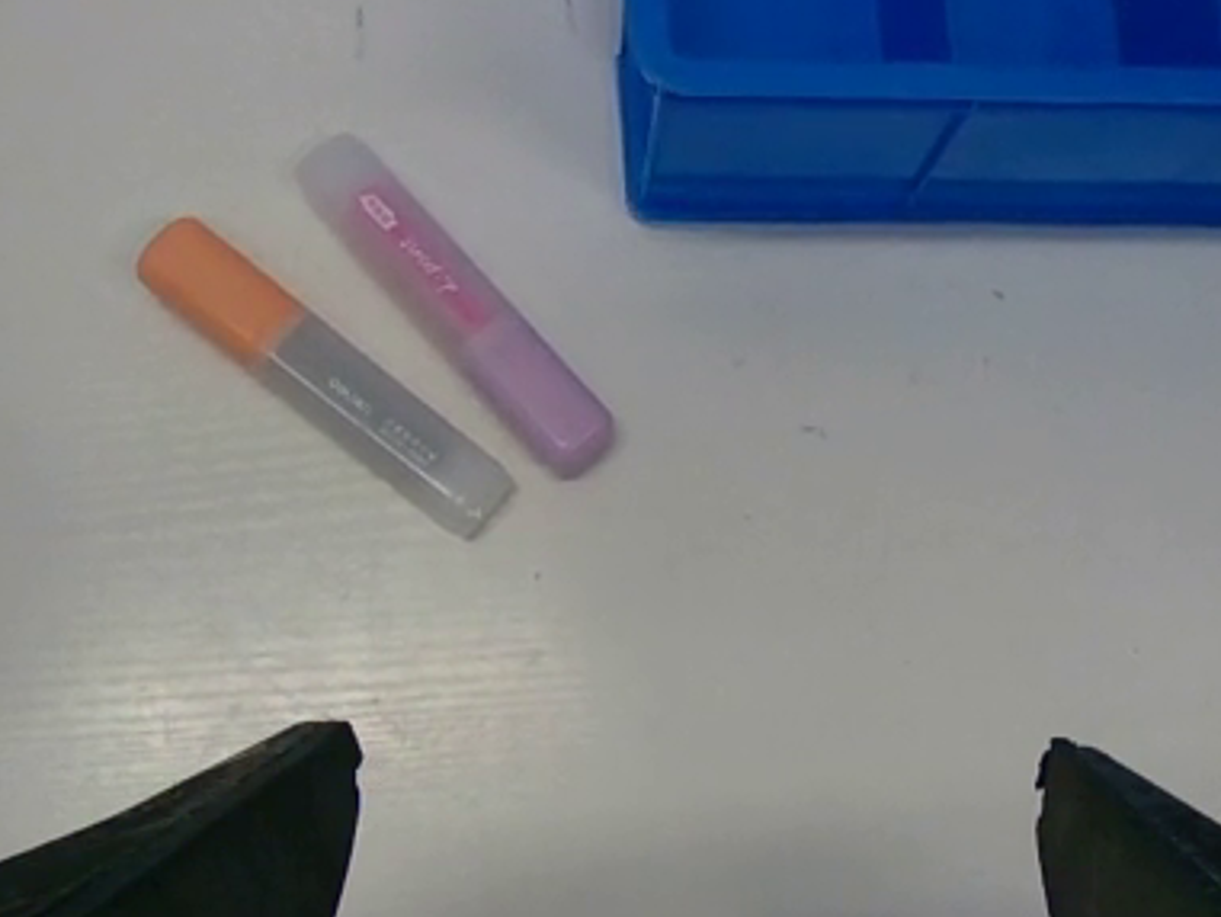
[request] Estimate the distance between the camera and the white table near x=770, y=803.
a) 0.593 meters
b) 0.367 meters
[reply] b
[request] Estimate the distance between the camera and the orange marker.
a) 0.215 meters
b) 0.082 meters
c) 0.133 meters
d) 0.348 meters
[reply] d
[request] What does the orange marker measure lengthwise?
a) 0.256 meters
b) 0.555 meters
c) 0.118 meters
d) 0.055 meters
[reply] c
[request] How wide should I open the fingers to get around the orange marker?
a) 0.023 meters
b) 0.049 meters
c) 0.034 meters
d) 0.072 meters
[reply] a
